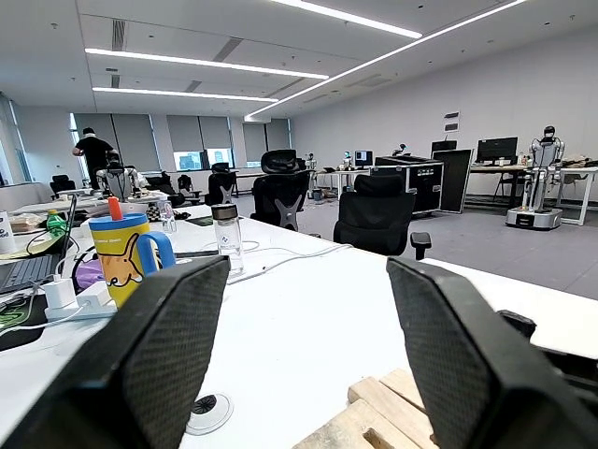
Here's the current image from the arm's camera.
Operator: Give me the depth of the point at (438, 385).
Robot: Approx. 69 millimeters.
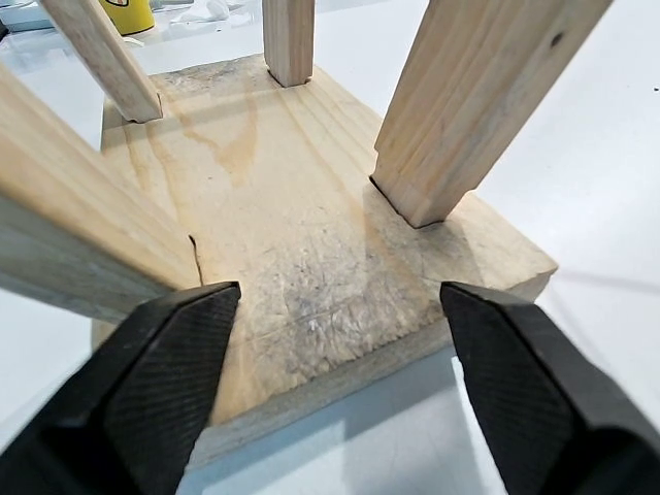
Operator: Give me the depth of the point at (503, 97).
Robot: Approx. 86 millimeters.
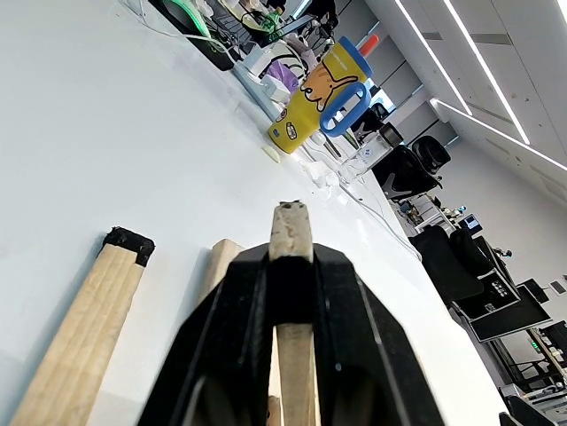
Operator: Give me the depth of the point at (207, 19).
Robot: Approx. 675 millimeters.
